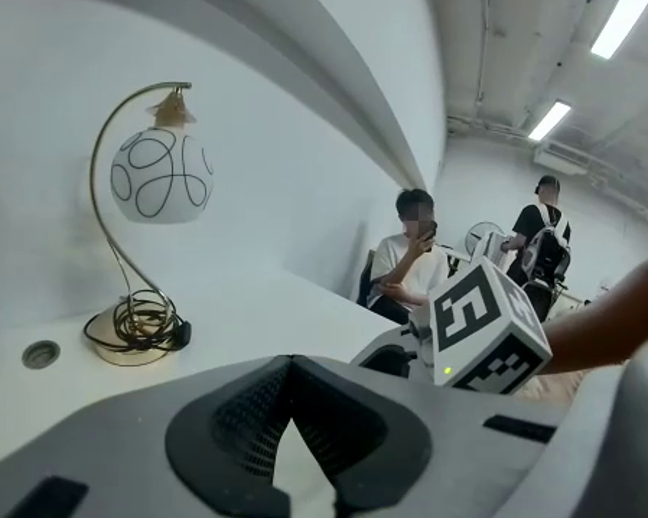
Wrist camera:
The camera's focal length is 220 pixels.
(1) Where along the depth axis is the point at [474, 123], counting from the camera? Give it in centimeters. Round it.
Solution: Roughly 323 cm from the viewpoint.
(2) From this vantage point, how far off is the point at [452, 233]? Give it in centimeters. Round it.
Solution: About 417 cm from the camera.
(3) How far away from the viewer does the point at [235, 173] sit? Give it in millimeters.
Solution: It's about 497 mm away.
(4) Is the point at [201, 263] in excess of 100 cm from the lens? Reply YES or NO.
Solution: NO
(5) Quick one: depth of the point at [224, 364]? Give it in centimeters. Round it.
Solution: Around 32 cm.
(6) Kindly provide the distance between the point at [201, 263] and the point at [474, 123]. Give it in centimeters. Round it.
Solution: Straight line: 476 cm.
